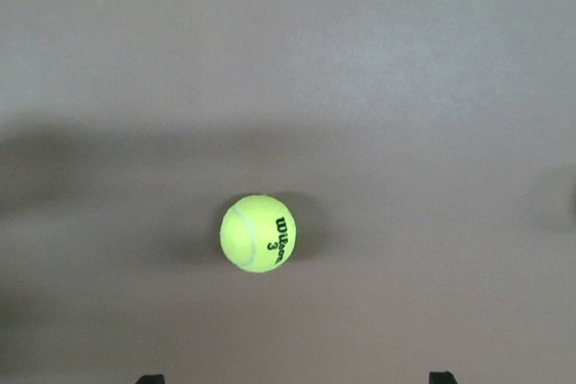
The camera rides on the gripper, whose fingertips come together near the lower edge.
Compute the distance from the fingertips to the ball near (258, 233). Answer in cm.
21.9 centimetres in a straight line.
